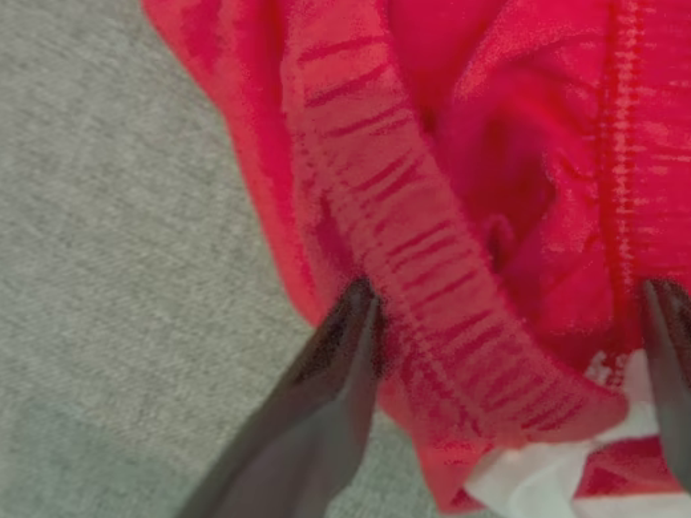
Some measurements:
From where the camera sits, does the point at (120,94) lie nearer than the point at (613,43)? No.
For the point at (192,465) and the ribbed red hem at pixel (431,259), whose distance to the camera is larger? The point at (192,465).
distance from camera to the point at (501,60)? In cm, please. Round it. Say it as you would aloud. Ten centimetres.
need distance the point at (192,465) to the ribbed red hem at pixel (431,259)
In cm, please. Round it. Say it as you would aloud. Seven centimetres.
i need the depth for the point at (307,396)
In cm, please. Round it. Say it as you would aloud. Eight centimetres.
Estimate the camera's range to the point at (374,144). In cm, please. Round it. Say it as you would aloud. Ten centimetres.
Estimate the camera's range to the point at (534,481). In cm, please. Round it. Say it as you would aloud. Ten centimetres.
